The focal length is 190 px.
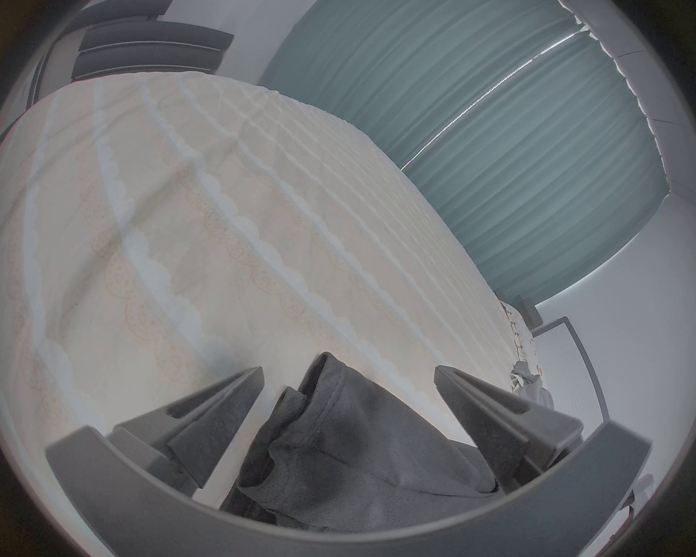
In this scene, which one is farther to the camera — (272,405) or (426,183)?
(426,183)

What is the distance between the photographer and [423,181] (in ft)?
3.95

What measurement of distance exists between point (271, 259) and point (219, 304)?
0.177 feet

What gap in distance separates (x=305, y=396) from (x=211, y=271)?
0.10 metres

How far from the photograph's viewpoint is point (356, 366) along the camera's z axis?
0.465 feet

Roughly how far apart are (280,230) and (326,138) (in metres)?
0.40

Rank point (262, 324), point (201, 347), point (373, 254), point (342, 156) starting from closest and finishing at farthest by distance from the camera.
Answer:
point (201, 347) < point (262, 324) < point (373, 254) < point (342, 156)

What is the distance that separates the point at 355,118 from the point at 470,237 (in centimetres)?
124.6

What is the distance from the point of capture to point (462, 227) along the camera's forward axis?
1255mm

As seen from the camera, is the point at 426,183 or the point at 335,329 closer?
the point at 335,329

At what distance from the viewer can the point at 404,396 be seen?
156mm

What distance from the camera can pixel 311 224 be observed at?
0.639 feet

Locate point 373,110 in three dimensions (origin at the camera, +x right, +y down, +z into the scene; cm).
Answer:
(19.4, -120.1, 105.6)

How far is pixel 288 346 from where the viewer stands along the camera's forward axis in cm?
11.7

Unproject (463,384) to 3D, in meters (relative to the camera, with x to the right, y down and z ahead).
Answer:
(0.051, 0.046, 0.067)

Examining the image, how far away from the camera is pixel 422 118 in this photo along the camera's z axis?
3.212 ft

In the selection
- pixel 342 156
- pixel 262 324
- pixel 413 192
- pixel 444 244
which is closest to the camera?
pixel 262 324

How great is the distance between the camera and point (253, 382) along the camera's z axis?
0.08 meters

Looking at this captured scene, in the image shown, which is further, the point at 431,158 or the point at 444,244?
the point at 431,158

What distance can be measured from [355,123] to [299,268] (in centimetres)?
152.0

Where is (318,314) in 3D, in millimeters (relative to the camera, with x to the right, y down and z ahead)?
(-22, 27, 145)

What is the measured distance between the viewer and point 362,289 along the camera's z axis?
0.20m

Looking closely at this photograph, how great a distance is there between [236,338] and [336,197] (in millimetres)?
232
